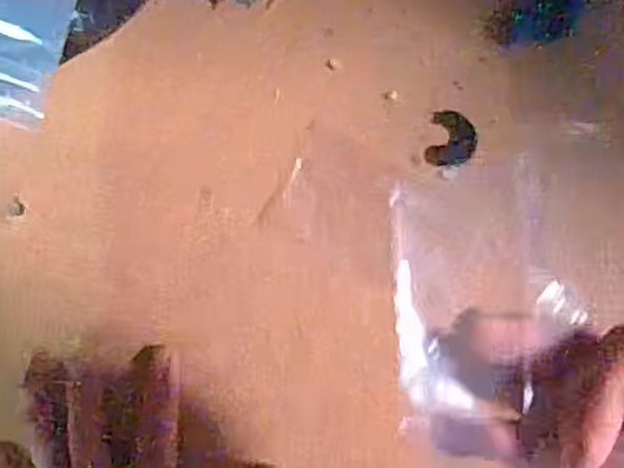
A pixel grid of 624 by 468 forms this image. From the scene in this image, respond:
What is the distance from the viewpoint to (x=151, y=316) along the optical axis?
41.2cm

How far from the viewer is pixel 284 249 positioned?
419mm

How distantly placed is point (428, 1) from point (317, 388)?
0.226m

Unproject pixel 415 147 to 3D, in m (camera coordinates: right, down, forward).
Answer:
(0.058, -0.048, 0.420)

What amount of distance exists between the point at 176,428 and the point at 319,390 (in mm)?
79

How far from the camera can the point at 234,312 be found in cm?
41.3

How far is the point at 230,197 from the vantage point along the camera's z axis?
1.375ft

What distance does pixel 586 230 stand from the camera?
423 mm

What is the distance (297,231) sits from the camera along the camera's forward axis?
0.420 meters

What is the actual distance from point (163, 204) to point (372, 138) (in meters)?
0.123

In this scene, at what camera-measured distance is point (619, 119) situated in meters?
0.422

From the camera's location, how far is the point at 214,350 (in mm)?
409

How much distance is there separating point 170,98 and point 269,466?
0.207m

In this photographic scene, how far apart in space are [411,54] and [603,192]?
134 mm

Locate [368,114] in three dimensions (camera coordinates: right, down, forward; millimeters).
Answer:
(32, -68, 424)

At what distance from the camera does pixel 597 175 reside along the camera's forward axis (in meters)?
0.424

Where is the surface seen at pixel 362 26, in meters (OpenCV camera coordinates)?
(0.029, -0.118, 0.423)

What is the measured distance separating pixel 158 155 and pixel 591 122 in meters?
0.245
